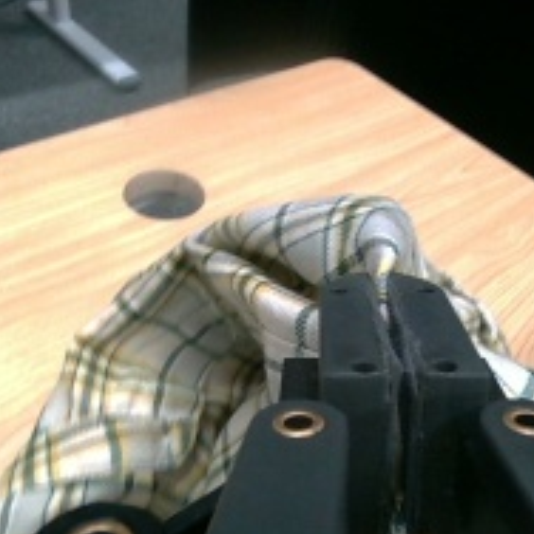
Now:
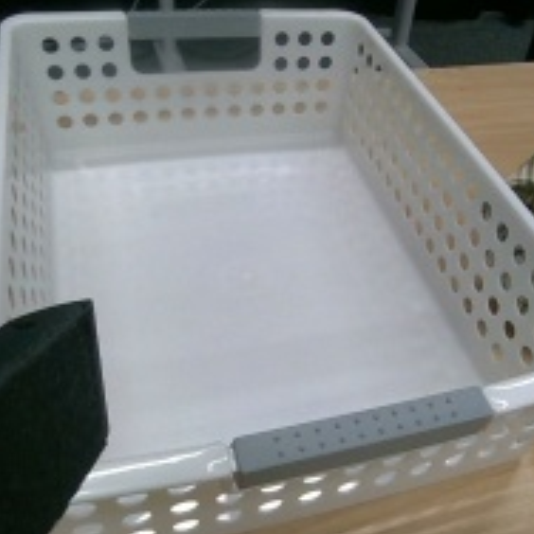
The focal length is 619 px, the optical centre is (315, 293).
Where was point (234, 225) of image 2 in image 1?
out of view
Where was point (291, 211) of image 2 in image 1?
out of view
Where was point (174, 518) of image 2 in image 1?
out of view
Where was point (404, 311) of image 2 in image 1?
out of view
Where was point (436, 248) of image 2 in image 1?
out of view
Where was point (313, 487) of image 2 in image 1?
out of view
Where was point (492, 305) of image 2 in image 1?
out of view
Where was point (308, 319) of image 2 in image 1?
out of view
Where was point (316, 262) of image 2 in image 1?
out of view
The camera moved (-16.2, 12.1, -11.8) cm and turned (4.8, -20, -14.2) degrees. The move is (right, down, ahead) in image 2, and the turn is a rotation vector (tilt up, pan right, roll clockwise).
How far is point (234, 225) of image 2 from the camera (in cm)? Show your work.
Match in image 1: out of view, so can't triangulate
Estimated depth: about 35.9 cm
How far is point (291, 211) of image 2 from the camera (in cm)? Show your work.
Match in image 1: out of view, so can't triangulate
Estimated depth: about 37.3 cm
